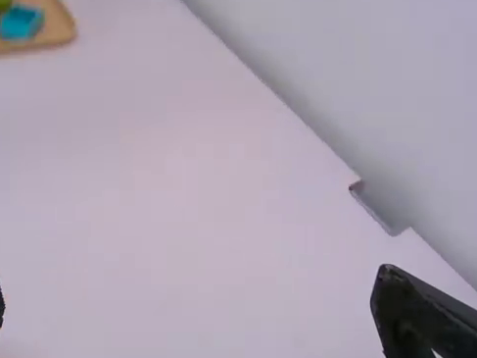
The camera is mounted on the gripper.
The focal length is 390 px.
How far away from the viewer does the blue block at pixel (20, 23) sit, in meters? 0.444 m
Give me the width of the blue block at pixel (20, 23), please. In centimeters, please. 4.7 cm
